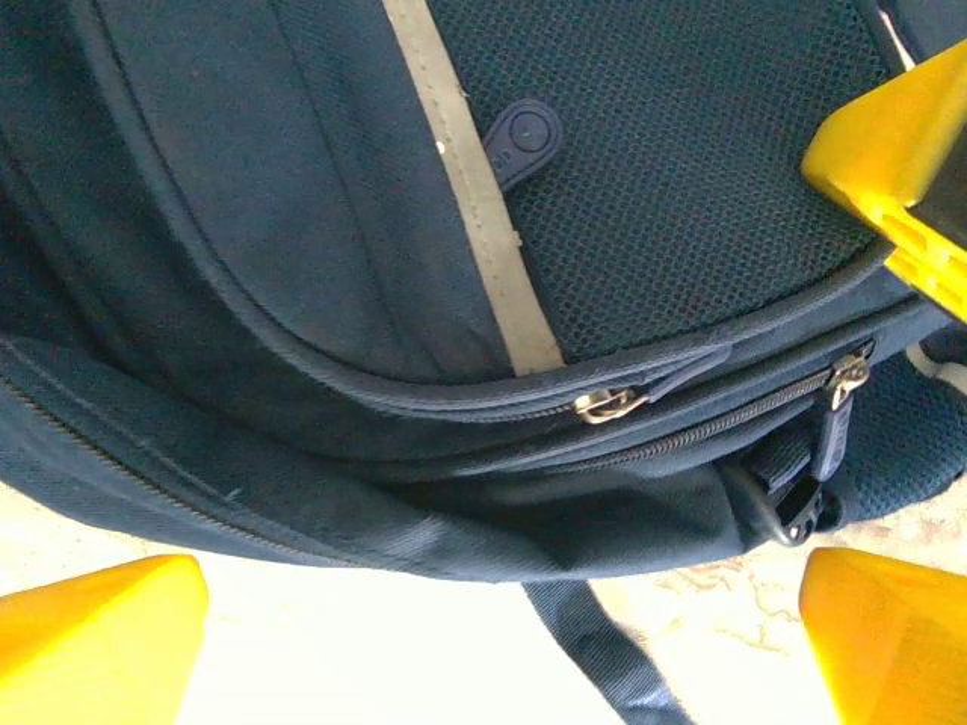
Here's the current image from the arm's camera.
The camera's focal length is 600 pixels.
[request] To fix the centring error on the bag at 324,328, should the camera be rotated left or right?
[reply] Left
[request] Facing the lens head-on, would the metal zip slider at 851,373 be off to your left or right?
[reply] Left
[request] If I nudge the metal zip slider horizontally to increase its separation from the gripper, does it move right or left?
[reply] Right
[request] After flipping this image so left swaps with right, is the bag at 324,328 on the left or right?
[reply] Right
